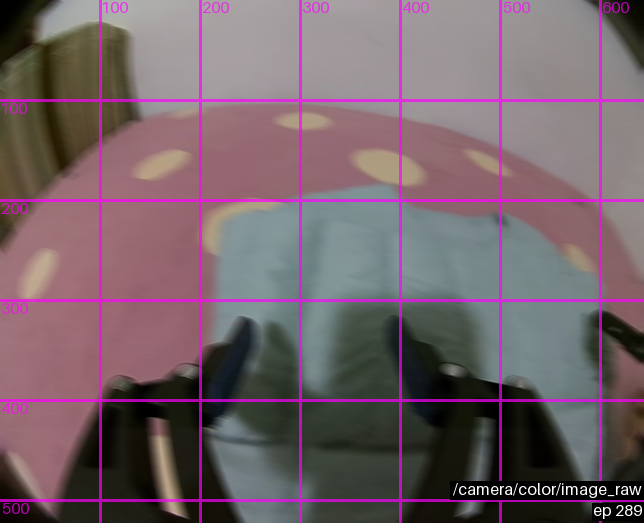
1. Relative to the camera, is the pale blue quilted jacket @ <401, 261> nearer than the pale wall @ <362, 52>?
yep
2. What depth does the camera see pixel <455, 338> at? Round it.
16 centimeters
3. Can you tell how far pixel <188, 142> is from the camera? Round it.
40 centimeters
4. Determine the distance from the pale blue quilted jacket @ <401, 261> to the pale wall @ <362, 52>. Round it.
54 centimeters
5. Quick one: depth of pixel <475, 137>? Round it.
51 centimeters
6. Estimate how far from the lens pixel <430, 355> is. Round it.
8 centimeters
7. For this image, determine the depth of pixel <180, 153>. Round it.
37 centimeters
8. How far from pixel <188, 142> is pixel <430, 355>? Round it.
51 centimeters
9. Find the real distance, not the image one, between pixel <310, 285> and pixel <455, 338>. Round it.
12 centimeters
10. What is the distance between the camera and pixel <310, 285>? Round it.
19 centimeters
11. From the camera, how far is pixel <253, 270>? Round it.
18 centimeters
